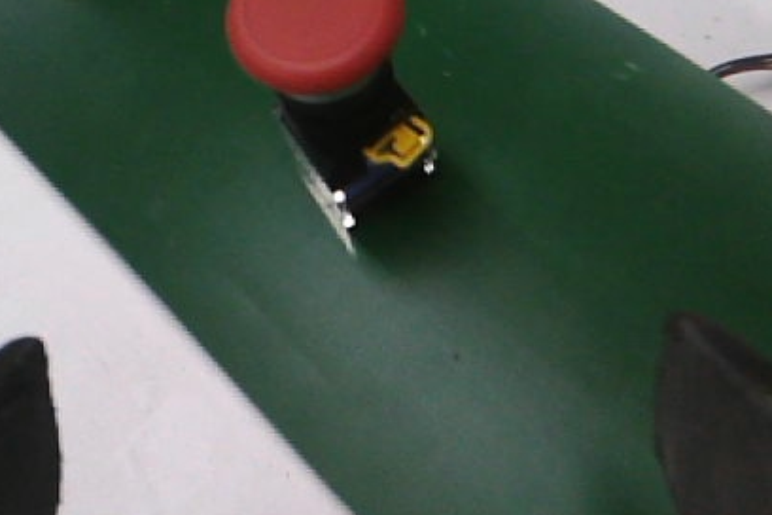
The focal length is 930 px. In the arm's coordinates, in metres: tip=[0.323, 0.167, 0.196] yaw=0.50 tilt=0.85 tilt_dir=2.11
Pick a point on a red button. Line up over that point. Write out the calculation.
Red button: at (316, 14)
Where the gripper would land: (396, 511)
Gap right in the image ~ -0.009 m
Gap up in the image ~ 0.085 m
Image right, in the arm's axes = (cos(yaw), sin(yaw)) = (cos(0.50), sin(0.50)) = (0.878, 0.479)
Image up, in the arm's axes = (-sin(yaw), cos(yaw)) = (-0.479, 0.878)
Move = gap right * image right + gap up * image up = -0.009 * (0.878, 0.479) + 0.085 * (-0.479, 0.878) = (-0.049, 0.070) m
New position = tip + move = (0.323, 0.167) + (-0.049, 0.070) = (0.274, 0.237) m
Distance to move = sqrt((-0.049)**2 + 0.070**2) = 0.085 m
Lined up already (within 0.02 m)? 0.085 >= 0.02, so no
